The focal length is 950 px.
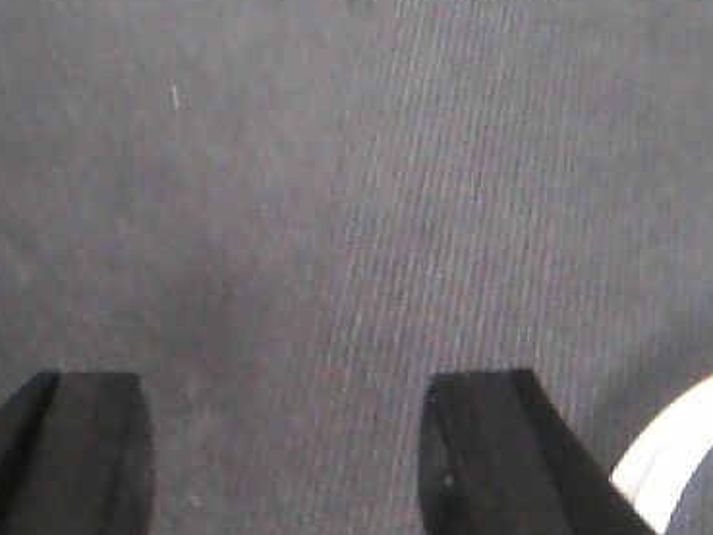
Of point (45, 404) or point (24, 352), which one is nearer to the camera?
point (45, 404)

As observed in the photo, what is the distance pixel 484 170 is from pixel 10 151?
0.12 meters

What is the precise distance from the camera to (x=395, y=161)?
256 mm

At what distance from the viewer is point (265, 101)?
0.25 m

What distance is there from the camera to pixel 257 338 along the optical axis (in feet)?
0.77

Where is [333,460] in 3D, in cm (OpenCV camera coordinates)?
(-0.6, 4.4, 22.9)

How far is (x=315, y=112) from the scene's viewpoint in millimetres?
256

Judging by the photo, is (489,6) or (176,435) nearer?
(176,435)

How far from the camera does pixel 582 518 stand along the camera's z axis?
0.08 meters

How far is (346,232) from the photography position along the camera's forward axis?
247 mm

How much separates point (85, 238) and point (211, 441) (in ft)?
0.19

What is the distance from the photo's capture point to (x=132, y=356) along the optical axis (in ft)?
0.74

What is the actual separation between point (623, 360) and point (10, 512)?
0.19 metres

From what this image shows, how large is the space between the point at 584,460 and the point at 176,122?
179 millimetres

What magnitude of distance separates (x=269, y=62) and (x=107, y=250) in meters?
0.07

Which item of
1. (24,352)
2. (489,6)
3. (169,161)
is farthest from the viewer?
(489,6)

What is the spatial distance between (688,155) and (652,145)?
0.01m

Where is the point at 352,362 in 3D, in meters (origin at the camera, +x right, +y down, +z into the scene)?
(-0.001, 0.023, 0.237)

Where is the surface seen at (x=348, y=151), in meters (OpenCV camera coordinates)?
(-0.002, -0.031, 0.254)

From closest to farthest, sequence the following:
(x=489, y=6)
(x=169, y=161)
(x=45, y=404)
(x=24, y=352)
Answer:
(x=45, y=404)
(x=24, y=352)
(x=169, y=161)
(x=489, y=6)

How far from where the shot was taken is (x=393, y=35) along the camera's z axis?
0.27 m

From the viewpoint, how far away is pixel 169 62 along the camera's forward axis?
0.25m

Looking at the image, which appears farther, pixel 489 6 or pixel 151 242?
pixel 489 6
